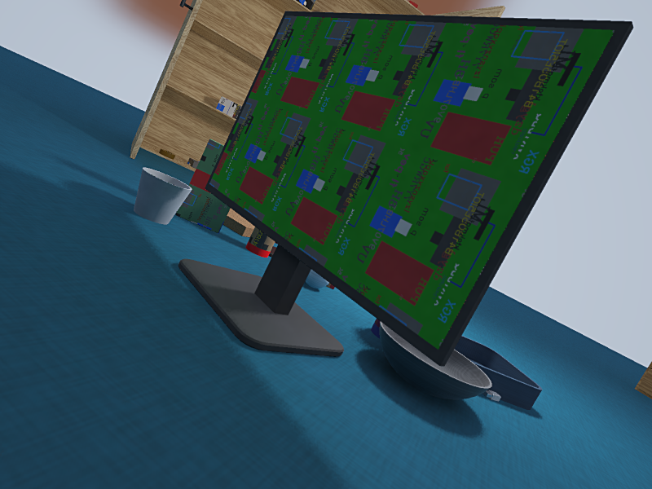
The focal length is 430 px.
Give the depth of the monitor at (396, 165) relative to the camera.
~479 millimeters.
Calculate the distance from the bowl at (430, 375) to the cup at (159, 196).
~521 millimeters.
Need to know the nearer one: the bowl at (430, 375) or the cup at (159, 196).
The bowl.
Any idea how far the monitor at (396, 165) is from the spot at pixel (447, 313)?
~175 millimeters.
In this image, is the spot at pixel (521, 50) over 900 millimeters away from the camera?
No.
